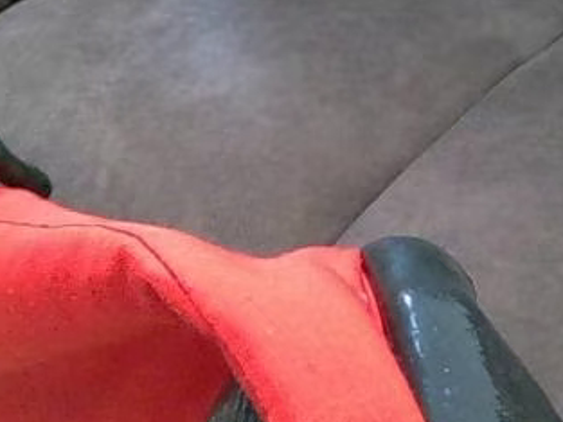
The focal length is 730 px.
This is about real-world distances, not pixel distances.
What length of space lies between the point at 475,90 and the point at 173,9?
31.0 centimetres

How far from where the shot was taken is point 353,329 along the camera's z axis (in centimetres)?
6.5

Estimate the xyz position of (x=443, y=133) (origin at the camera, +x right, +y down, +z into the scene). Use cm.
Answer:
(13.2, -6.3, 58.9)

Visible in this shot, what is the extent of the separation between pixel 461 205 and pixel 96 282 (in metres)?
0.46

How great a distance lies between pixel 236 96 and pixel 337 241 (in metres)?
0.17

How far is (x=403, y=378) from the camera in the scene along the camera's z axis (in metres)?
0.06

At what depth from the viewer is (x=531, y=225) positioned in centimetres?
49.7

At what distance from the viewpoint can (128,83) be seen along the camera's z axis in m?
0.66

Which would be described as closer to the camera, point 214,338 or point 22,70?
point 214,338

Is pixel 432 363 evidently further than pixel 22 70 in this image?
No

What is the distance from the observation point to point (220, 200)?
571mm

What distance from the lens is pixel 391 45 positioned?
65.8cm

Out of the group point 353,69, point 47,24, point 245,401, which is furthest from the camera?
point 47,24

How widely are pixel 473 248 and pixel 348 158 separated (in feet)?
0.43

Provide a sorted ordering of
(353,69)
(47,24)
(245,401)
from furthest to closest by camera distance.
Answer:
(47,24) > (353,69) > (245,401)

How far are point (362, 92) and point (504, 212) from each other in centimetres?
17.3

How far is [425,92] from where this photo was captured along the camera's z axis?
0.62 metres

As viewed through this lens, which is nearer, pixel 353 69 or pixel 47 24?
pixel 353 69

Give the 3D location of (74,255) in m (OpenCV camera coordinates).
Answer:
(-0.026, 0.006, 0.092)

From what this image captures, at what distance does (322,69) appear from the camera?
2.091 ft

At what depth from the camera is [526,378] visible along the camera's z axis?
0.221ft

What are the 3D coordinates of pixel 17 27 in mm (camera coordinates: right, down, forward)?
(-274, -190, 758)
